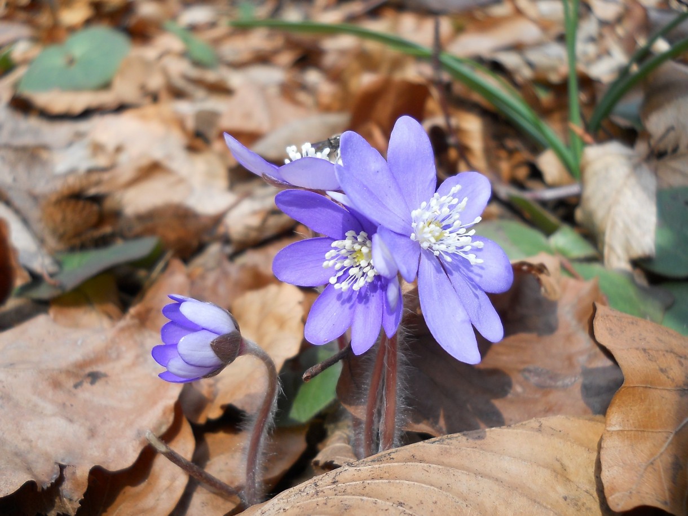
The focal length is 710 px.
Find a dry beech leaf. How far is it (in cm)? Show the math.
Location: (508, 365)
Opposite edges: (352, 410), (591, 338)
Apparent span = sqrt((591 - 352)**2 + (410 - 338)**2) = 250 px
True span ~ 3.7 cm
Depth = focal length * true span / apparent span = 710 * 3.7 / 250 = 10.5 cm
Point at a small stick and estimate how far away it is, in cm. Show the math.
Location: (194, 470)
Opposite edges: (146, 436), (246, 506)
Apparent span = sqrt((246 - 146)**2 + (506 - 436)**2) = 122 px
True span ~ 1.6 cm
Depth = focal length * true span / apparent span = 710 * 1.6 / 122 = 9.3 cm
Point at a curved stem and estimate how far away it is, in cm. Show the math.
Location: (259, 424)
Opposite edges: (252, 503), (265, 352)
Apparent span = sqrt((265 - 252)**2 + (503 - 352)**2) = 152 px
True span ~ 2.0 cm
Depth = focal length * true span / apparent span = 710 * 2.0 / 152 = 9.3 cm
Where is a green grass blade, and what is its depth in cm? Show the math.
Location: (454, 66)
Opposite edges: (237, 20), (569, 152)
Apparent span = sqrt((569 - 237)**2 + (152 - 20)**2) = 357 px
True span ~ 7.8 cm
Depth = focal length * true span / apparent span = 710 * 7.8 / 357 = 15.5 cm
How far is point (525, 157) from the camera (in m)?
0.171
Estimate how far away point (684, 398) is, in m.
0.089
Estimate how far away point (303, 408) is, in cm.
10.5
